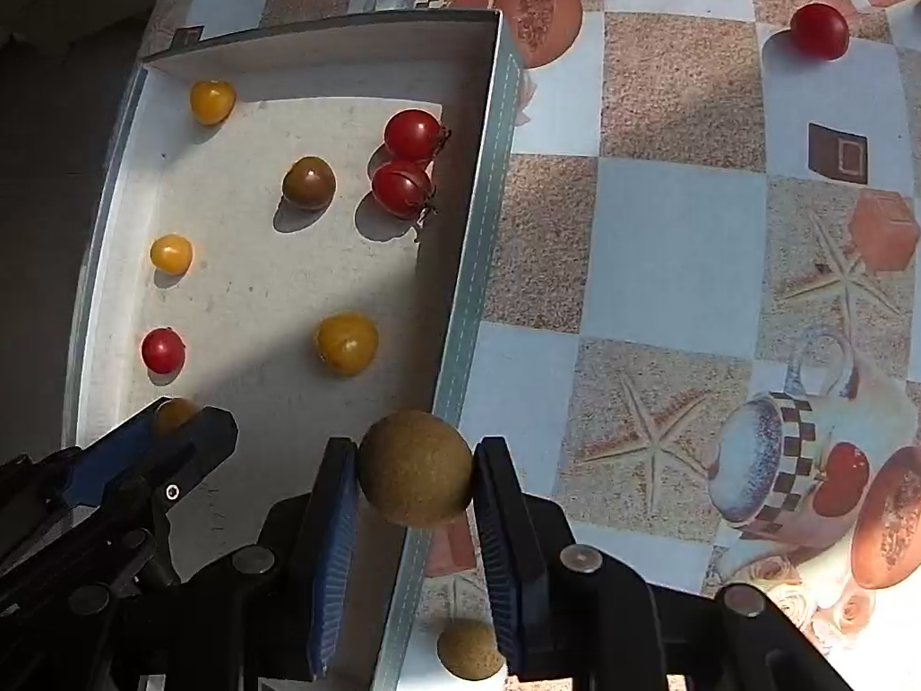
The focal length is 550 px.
Q1. If a divider is placed between the red tomato seen at 817,26 and the tan round fruit seen at 414,463, on which side of it in the image does the red tomato seen at 817,26 end up, right or left?
A1. Right

Q2. Cropping slivers off the image's lower edge, which object is lost sooner, the red tomato seen at 817,26 or the tan round fruit seen at 414,463?
A2. The tan round fruit

Q3. If a scanner bar swept this photo starting at its right side, which would it pass over later, the tan round fruit seen at 414,463 or the yellow tomato seen at 210,99?
A3. The yellow tomato

Q4. If a depth cutoff kept only the closer of the yellow tomato seen at 210,99 and the tan round fruit seen at 414,463, would the yellow tomato seen at 210,99 be kept?
A4. No

Q5. Seen from the camera, does reaching the yellow tomato seen at 210,99 from its left put the hand between the red tomato seen at 817,26 and the yellow tomato seen at 210,99?
A5. No

Q6. If the camera's view of one object were obstructed by the other after lining them up, which would be getting obstructed, the yellow tomato seen at 210,99 or the tan round fruit seen at 414,463?
A6. The yellow tomato

